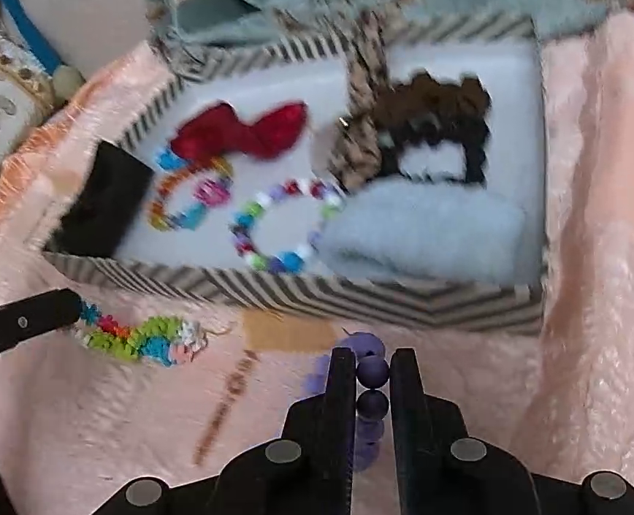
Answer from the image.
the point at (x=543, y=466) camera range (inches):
4.8
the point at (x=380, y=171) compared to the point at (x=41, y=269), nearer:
point at (x=380, y=171)
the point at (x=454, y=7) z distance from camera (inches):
13.4
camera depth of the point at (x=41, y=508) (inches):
8.0
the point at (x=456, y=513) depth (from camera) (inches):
2.6
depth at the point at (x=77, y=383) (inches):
9.7
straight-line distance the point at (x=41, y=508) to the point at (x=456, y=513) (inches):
10.2
